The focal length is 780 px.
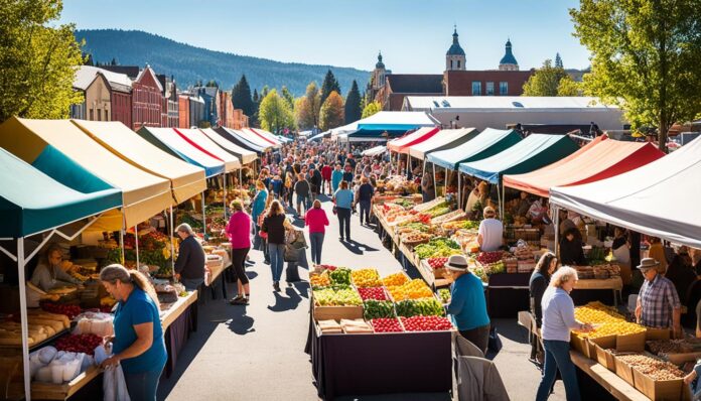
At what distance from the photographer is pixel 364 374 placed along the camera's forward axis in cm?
865

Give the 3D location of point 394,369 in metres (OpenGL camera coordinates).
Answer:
(0.49, -1.88, -8.66)

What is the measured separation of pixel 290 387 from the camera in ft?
29.7

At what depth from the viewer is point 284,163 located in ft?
140

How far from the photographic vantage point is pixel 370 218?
2642 centimetres

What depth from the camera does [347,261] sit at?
59.1 feet

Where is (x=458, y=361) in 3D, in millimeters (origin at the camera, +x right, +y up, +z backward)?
(1068, -1584, -7672)

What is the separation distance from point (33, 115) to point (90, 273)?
22.3 metres

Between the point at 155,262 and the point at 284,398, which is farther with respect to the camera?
the point at 155,262

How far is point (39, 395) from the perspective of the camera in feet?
22.4

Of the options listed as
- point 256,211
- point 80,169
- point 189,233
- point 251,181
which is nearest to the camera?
point 80,169

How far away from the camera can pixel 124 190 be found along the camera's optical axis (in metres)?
8.88

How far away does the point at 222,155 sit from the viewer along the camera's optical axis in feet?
66.8

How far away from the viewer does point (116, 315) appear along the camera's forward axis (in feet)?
21.2

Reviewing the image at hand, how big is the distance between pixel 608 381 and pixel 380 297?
11.6 ft

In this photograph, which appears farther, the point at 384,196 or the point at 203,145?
the point at 384,196

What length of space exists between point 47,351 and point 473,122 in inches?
1728

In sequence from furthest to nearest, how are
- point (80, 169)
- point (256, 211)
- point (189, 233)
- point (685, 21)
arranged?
point (685, 21), point (256, 211), point (189, 233), point (80, 169)

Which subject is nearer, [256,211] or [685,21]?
[256,211]

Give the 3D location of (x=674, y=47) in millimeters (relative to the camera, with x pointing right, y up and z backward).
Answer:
(9955, 4691, -23922)

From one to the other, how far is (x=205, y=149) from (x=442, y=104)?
35.5m

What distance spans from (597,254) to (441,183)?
43.5 ft

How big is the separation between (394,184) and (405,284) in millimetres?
17897
